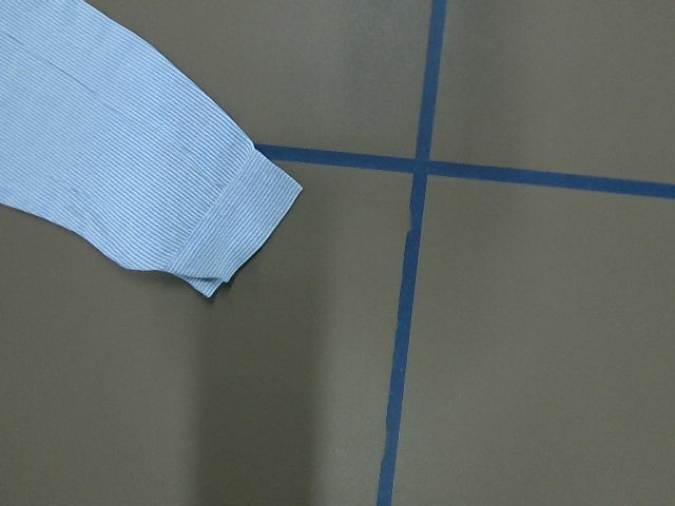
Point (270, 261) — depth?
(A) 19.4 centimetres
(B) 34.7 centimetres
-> B
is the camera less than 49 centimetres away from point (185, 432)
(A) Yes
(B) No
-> A
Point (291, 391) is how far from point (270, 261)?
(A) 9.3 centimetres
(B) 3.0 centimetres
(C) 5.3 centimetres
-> A
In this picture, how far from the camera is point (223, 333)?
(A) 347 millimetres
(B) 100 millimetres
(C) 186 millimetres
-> A
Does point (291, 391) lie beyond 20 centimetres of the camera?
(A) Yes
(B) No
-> A
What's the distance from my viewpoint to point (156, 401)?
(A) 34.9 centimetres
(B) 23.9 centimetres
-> A
